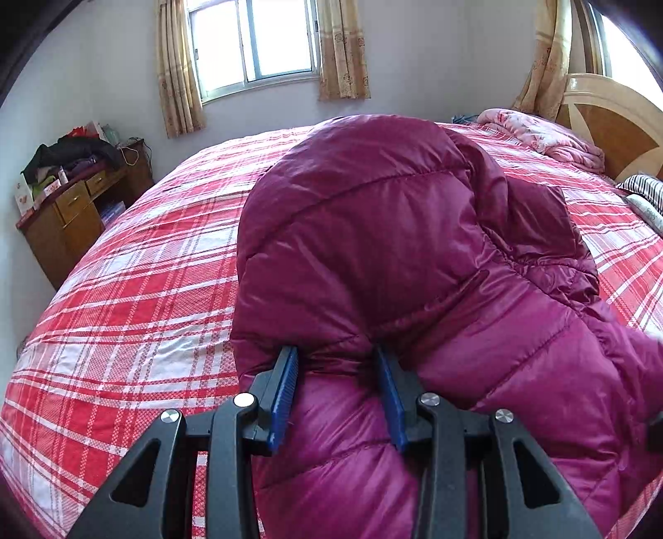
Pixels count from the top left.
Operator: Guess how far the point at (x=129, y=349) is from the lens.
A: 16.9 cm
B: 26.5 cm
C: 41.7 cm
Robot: A: 16.9 cm
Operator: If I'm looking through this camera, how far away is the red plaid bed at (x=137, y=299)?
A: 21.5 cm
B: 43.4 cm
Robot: A: 21.5 cm
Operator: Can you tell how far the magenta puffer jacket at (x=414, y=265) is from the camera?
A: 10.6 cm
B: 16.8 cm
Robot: A: 10.6 cm
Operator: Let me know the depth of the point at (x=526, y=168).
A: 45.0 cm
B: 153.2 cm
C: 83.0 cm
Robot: A: 45.0 cm
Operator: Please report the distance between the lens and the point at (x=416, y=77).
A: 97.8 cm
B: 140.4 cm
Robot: B: 140.4 cm
